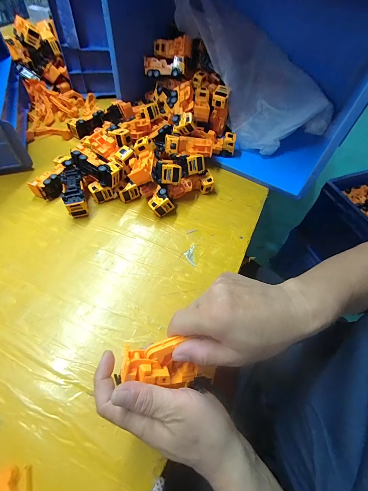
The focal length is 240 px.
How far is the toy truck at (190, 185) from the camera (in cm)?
49.9
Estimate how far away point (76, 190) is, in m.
0.448
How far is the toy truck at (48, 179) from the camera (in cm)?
49.2
